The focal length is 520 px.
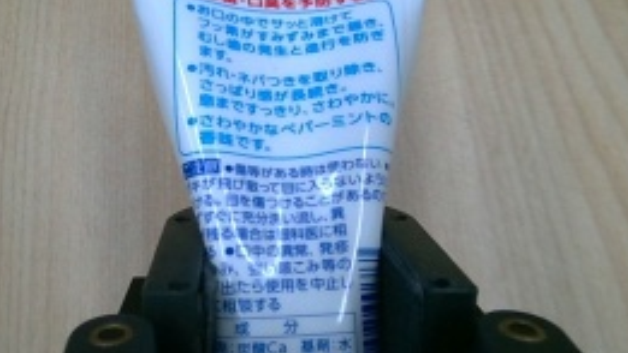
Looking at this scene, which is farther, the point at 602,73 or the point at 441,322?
the point at 602,73

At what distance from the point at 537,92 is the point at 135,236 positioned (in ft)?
0.39

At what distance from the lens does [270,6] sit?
0.271 ft

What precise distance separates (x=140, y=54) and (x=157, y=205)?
46mm

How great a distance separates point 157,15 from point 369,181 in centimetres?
4.3

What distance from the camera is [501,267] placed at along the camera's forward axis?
0.466 ft

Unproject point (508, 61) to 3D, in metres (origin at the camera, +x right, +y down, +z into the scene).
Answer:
(0.055, -0.033, 0.160)

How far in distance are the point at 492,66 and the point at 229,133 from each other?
0.337ft

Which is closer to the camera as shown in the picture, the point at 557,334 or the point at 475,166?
the point at 557,334

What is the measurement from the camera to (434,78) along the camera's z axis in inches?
6.14

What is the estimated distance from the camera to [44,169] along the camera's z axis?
0.14 meters

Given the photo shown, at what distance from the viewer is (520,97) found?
6.19 inches

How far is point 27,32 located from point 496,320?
14.6 cm

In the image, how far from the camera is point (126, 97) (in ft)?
0.47

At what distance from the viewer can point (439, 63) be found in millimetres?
158

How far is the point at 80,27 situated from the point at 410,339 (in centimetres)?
13.0

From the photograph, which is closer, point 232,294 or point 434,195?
point 232,294

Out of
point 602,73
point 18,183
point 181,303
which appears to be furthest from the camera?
point 602,73

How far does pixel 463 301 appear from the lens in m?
0.07

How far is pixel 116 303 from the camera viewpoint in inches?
4.99

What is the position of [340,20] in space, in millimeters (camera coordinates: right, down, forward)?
(4, -24, 84)

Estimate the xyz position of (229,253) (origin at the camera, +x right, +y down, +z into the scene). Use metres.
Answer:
(-0.014, 0.012, 0.082)

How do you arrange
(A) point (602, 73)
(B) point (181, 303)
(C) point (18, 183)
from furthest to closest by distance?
(A) point (602, 73)
(C) point (18, 183)
(B) point (181, 303)
